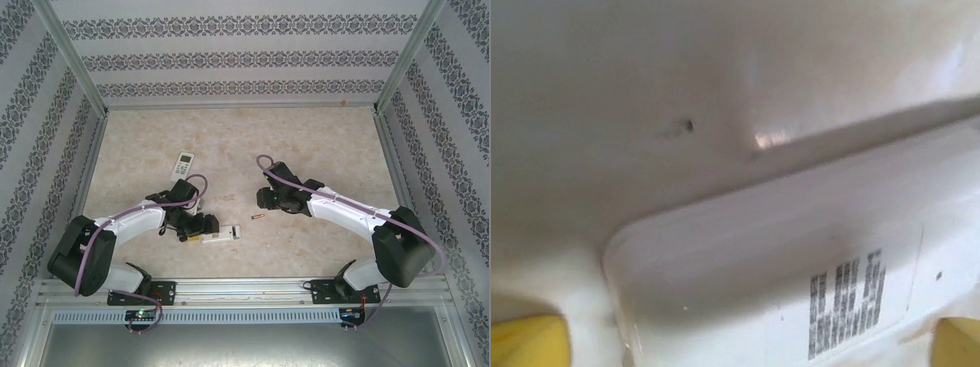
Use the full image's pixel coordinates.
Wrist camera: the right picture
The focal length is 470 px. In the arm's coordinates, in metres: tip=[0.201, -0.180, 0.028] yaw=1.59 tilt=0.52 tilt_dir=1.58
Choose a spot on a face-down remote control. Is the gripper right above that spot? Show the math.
Face-down remote control: pixel (823, 270)
Going straight down, the gripper lands at: (748, 337)
Error right in the picture ≈ 0.016 m
Error up in the picture ≈ 0.012 m
Picture right, in the arm's axes = (cos(yaw), sin(yaw)) = (cos(1.59), sin(1.59)) = (-0.019, 1.000)
Picture up, in the arm's axes = (-sin(yaw), cos(yaw)) = (-1.000, -0.019)
Move = error right × picture right + error up × picture up = 0.016 × (-0.019, 1.000) + 0.012 × (-1.000, -0.019) = (-0.012, 0.016) m
Target = tip + move = (0.201, -0.180) + (-0.012, 0.016) = (0.189, -0.164) m
Length of the move = √((-0.012)² + 0.016²) = 0.02000 m
Lined up (within 0.02 m)? 0.02000 ≥ 0.02, so no
